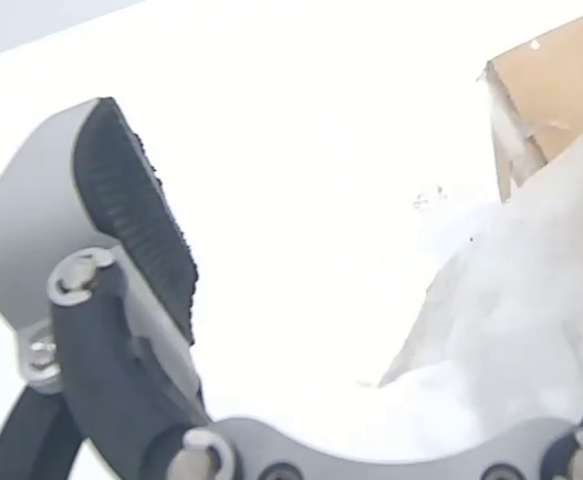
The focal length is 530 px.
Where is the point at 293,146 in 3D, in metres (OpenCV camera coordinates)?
(0.001, -0.070, 0.404)

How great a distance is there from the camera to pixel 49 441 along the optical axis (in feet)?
0.303

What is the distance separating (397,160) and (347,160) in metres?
0.037

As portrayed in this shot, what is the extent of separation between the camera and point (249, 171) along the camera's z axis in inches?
16.23

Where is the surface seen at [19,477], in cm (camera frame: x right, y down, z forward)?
(-3.7, 3.2, 8.8)

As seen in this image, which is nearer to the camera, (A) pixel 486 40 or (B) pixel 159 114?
(A) pixel 486 40

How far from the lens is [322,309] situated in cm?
36.3

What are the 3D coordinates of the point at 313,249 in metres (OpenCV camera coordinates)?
(0.015, 0.006, 0.376)

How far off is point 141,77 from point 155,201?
0.400 metres

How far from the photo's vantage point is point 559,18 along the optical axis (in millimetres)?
350

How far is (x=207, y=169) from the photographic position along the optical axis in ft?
1.399

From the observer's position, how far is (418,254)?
348 millimetres

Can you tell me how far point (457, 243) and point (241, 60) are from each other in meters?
0.240

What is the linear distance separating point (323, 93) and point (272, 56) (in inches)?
2.47

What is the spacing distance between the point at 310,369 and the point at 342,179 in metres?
0.126

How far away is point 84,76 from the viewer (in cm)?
50.2

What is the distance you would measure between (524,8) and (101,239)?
1.255 ft

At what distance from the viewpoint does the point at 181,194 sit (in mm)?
429

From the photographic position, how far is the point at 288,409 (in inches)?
13.91
